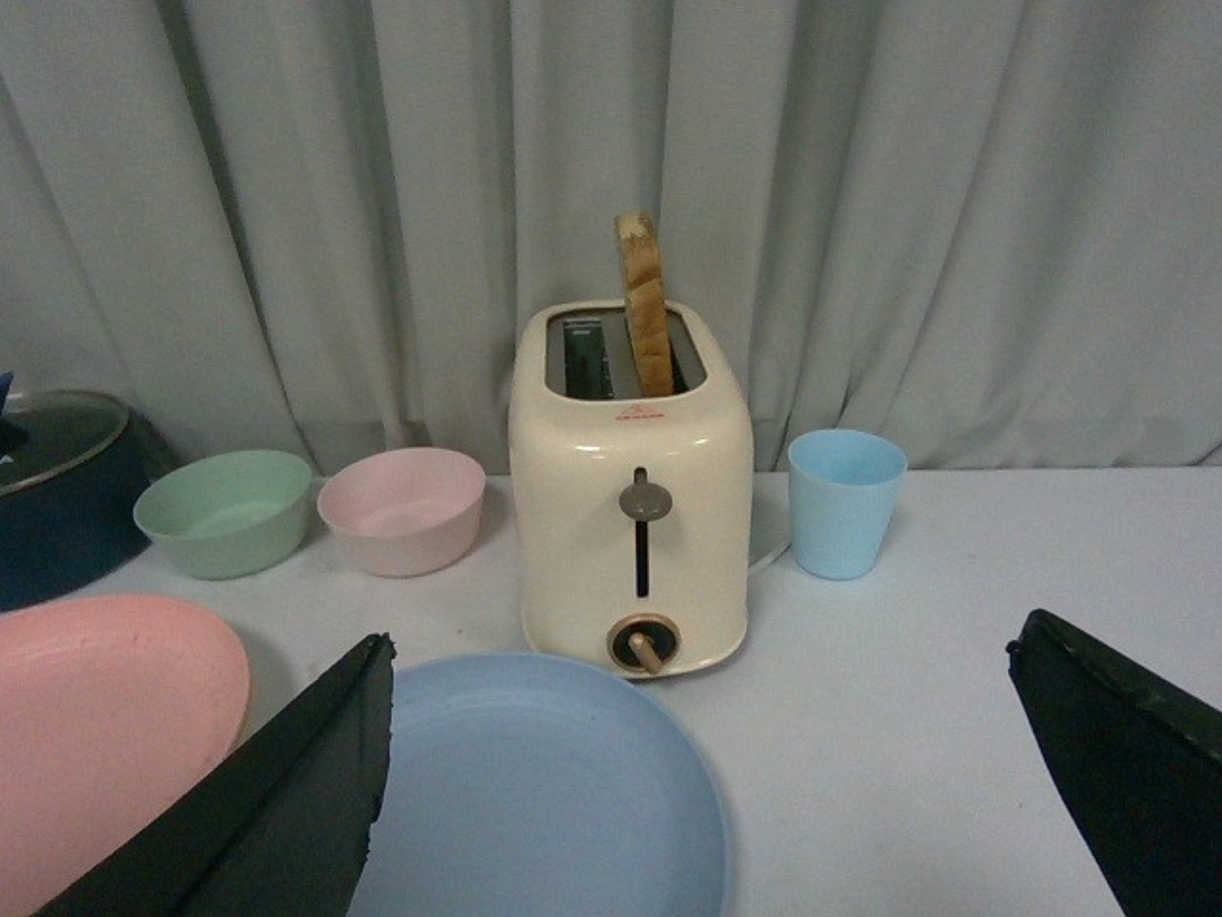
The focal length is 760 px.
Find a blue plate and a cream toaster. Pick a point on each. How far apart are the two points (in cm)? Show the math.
Blue plate: pixel (548, 791), depth: about 37.4 cm
Cream toaster: pixel (631, 482), depth: about 36.9 cm
Offset in the image plane: about 15.8 cm
Depth offset = 37.4 - 36.9 = 0.5 cm
Distance = sqrt(offset in the image plane^2 + depth offset^2) = sqrt(15.8^2 + 0.5^2) = 15.8 cm
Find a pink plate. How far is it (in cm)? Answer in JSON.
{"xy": [125, 688], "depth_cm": 43.5}
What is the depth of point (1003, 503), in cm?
59.8
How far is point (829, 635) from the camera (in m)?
0.475
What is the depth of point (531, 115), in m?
0.450
